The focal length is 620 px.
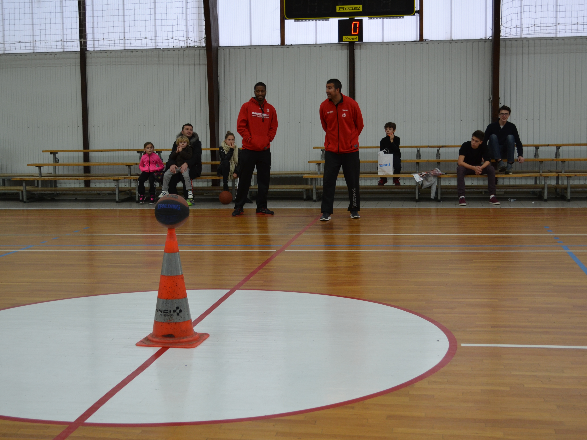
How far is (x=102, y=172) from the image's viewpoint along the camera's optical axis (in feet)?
42.1

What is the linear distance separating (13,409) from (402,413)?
4.76 feet

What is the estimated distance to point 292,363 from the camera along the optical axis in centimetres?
276

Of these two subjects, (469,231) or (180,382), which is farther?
(469,231)

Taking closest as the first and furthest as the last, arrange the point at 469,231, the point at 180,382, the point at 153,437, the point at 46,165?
1. the point at 153,437
2. the point at 180,382
3. the point at 469,231
4. the point at 46,165

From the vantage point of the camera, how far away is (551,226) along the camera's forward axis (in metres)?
7.41

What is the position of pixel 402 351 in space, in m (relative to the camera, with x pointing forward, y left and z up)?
(2.93, -0.51, -0.62)

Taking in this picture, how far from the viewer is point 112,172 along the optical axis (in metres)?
12.8

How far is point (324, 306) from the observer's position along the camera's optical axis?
3.79 meters

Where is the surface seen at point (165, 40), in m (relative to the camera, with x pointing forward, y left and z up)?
(12.50, 2.60, 3.64)

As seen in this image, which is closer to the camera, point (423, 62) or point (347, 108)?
point (347, 108)

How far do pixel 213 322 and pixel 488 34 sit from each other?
10.1 m

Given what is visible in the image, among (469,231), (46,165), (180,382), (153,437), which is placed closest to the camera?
(153,437)

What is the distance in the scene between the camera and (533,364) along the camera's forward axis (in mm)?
2757

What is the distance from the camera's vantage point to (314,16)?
1077cm

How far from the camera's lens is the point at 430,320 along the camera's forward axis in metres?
3.47

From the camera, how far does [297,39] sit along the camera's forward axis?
12.2 meters

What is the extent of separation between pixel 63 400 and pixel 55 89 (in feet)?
38.4

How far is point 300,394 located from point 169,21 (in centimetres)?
1133

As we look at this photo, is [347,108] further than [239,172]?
No

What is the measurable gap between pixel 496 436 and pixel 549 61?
10994 millimetres

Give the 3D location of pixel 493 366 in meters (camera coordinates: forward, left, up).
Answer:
(2.73, -0.88, -0.65)

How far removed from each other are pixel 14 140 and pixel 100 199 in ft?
7.95
